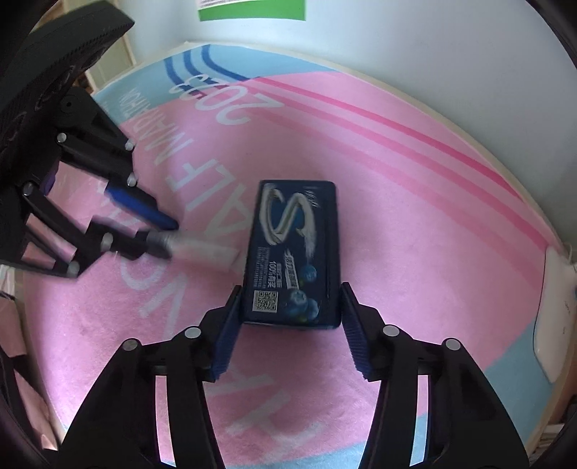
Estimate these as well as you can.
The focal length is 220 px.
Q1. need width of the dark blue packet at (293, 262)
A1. 4.7 cm or so.

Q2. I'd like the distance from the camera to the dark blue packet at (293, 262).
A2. 11.0 cm or so.

